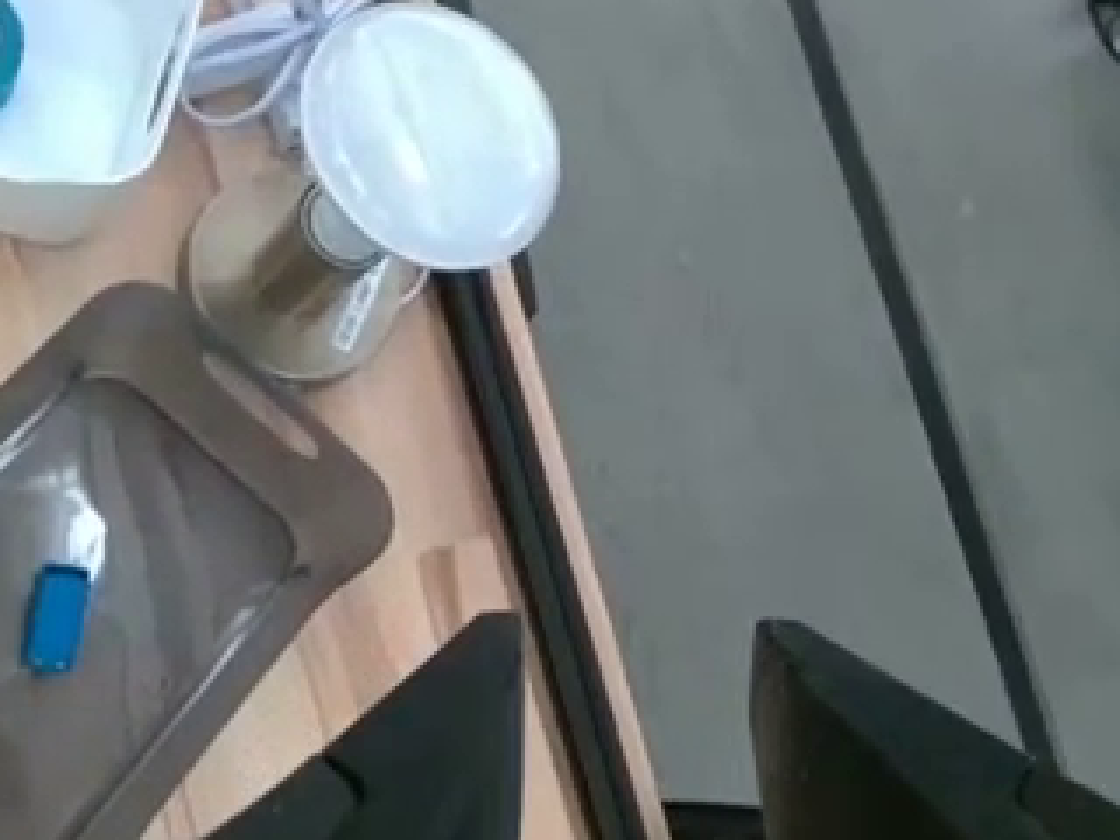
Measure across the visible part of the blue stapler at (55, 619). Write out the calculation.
Real size ≈ 4.0 cm
Edges: (48, 672), (64, 565)
Size in the image = sqrt((64 - 48)^2 + (672 - 565)^2) = 108 px
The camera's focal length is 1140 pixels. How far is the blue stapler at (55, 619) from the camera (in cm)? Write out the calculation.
Depth = focal length * real size / size in the image = 1140 * 4.0 / 108 = 42.2 cm
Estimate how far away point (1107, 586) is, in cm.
226.2
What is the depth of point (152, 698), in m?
0.452
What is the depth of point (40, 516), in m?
0.446
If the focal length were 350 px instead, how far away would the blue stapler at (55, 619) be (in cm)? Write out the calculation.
Depth = focal length * real size / size in the image = 350 * 4.0 / 108 = 13.0 cm
